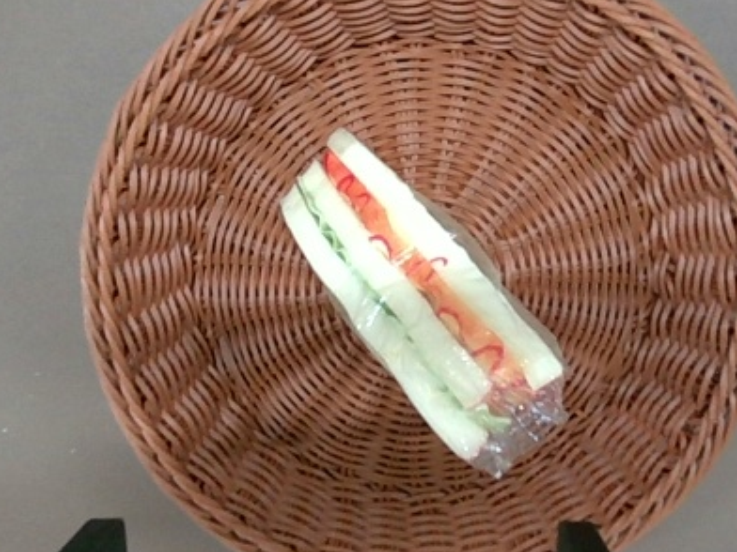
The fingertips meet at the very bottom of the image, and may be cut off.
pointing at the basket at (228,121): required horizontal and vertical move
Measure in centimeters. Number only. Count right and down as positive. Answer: [-6.5, -10.3]
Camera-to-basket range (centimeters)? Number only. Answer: 32.7
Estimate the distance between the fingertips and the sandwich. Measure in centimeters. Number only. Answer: 11.5
